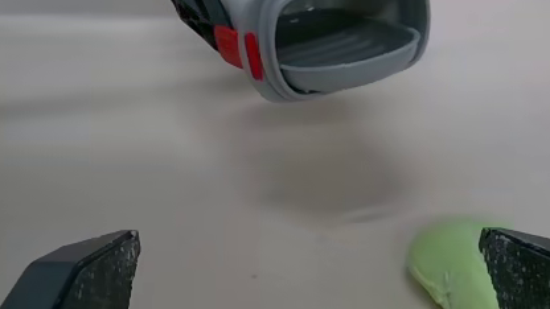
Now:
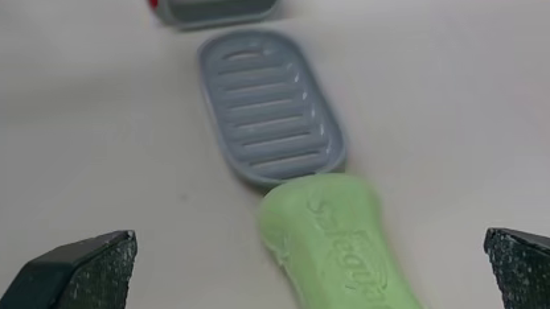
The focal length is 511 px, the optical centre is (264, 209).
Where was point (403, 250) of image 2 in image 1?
hidden
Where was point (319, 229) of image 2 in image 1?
[479, 265]
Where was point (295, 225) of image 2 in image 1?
[453, 262]
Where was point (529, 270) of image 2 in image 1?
on the gripper
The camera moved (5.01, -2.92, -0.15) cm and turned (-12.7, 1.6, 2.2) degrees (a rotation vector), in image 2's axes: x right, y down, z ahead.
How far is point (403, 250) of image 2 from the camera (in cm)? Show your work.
In image 1: hidden, so can't triangulate
Depth ≈ 20.5 cm
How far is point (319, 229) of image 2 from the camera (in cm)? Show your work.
In image 1: (479, 265)
Lens distortion: small
Without the rotation = (479, 265) rotated by (12.7, -1.6, -2.2) degrees = (463, 143)
Parallax in x = 463 - 319 = 144 px
Pixels from centre = 463 - 264 = 199 px
Depth = (focal length * move right - pixels from centre * move ahead) / parallax = (511 * 5.01 - 199 * (-0.15)) / 144 = (2560.11 - (-29.85)) / 144 = 2589.96 / 144 = 18.0 cm
